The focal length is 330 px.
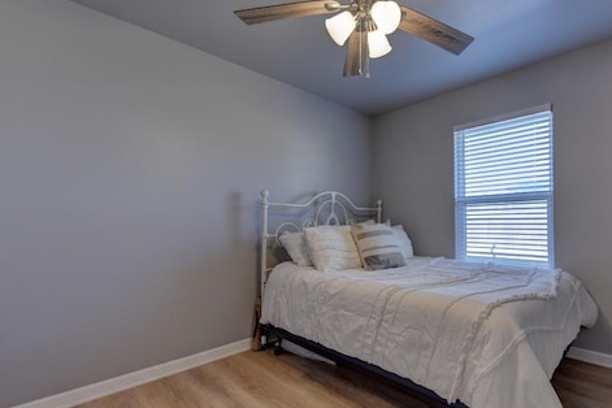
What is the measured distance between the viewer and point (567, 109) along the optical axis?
95.9 inches

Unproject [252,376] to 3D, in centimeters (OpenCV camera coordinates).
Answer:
(-36, 125, 239)

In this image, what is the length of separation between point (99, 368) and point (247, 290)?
1.11m

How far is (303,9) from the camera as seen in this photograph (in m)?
1.64

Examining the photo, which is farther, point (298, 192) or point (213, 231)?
point (298, 192)

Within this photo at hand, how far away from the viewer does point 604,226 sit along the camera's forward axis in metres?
2.21

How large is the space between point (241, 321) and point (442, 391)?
187 centimetres

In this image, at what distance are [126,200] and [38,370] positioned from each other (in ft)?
3.57

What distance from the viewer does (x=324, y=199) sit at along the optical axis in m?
3.56

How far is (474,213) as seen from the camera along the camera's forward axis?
3051 millimetres

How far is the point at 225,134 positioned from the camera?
2.90m

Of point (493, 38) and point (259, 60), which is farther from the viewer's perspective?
point (259, 60)

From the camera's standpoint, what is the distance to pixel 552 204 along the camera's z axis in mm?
2494

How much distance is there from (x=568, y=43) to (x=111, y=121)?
10.9 ft

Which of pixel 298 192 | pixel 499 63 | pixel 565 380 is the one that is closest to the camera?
pixel 565 380

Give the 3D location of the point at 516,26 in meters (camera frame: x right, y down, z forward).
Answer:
(1.47, -1.22, 2.15)

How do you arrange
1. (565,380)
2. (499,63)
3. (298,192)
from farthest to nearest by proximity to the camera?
(298,192) → (499,63) → (565,380)

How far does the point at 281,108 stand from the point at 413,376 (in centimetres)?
257

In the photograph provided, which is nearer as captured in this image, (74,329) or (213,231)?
(74,329)

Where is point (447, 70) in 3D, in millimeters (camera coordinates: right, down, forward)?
(1271, -1173, 2815)

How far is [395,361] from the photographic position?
1704 millimetres

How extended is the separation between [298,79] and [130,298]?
89.7 inches

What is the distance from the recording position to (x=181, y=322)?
8.50ft
